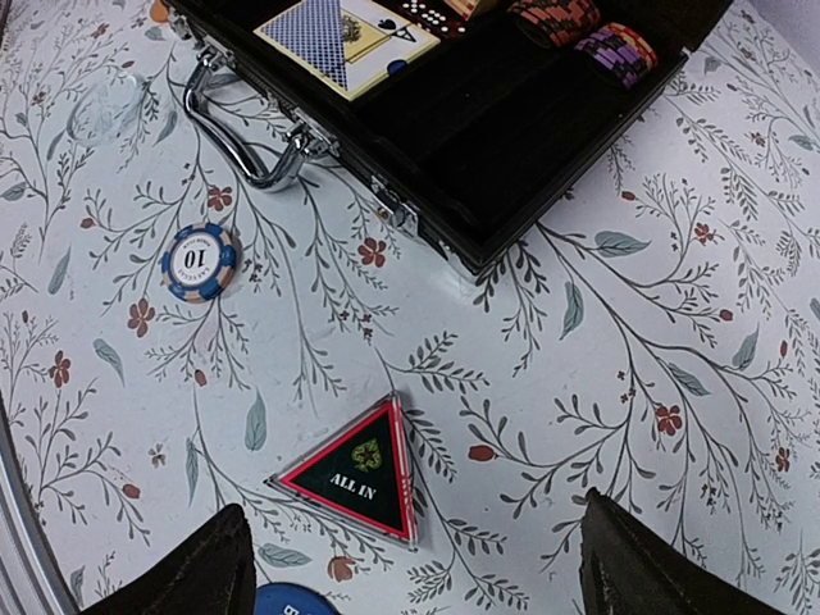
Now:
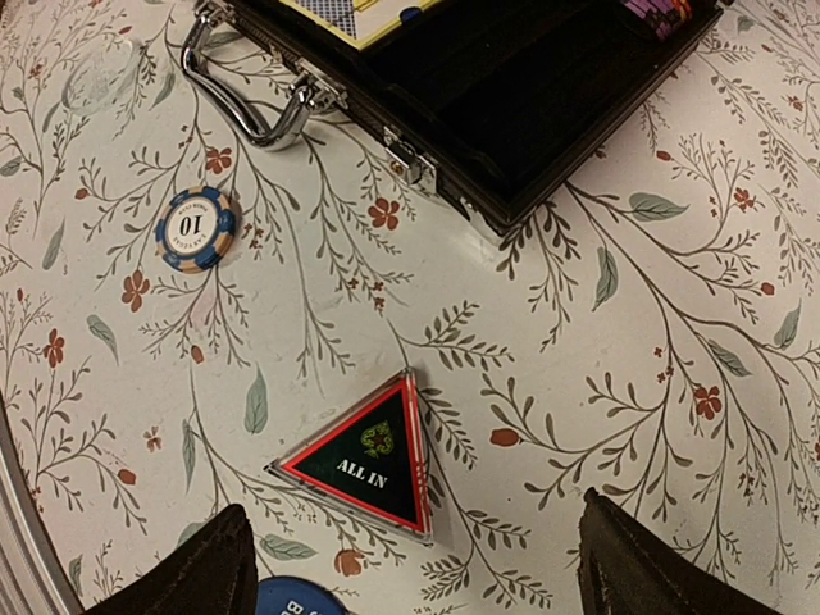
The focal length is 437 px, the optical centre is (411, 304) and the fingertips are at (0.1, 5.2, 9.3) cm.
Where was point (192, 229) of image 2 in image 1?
[196, 262]
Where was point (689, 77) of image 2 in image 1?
[656, 119]
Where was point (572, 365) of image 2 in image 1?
[541, 388]
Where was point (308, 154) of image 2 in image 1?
[303, 195]
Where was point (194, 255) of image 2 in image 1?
[198, 287]
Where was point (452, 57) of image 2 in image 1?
[434, 108]
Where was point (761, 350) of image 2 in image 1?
[720, 371]
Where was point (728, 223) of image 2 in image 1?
[688, 256]
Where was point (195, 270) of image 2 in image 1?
[199, 301]
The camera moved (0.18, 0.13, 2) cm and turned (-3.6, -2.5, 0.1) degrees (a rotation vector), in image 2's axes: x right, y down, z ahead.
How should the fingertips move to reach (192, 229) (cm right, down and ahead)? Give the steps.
In image 1: (196, 262)
Lens distortion: significant, but it mostly cancels in the depth
Corrected for the turn = (196, 262) rotated by (3.6, 2.5, -0.1) degrees = (218, 236)
Parallax in x = 218 - 192 = 26 px
Pixels from centre = 218 - 411 = -193 px
Depth = (focal length * move right - pixels from centre * move ahead) / parallax = (437 * 0.18 - (-193) * 2) / 26 = (78.66 - (-386)) / 26 = 464.66 / 26 = 17.9 cm
Right of the camera ≈ -9.9 cm
Down from the camera ≈ -3.4 cm
Offset = (right, down, depth) - fingertips = (-9.9, -3.4, 17.9) - (0.1, 5.2, 9.3) = (-10.0, -8.6, 8.6) cm
Is that point where the fingertips would close? no
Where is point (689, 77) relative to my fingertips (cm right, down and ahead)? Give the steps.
In image 1: (656, 119)
Lens distortion: too large to triangulate
Depth ≈ 19.1 cm
Right of the camera ≈ 15.9 cm
Down from the camera ≈ -13.0 cm
Offset = (right, down, depth) - fingertips = (15.9, -13.0, 19.1) - (0.1, 5.2, 9.3) = (15.8, -18.2, 9.8) cm
Is that point where the fingertips would close? no
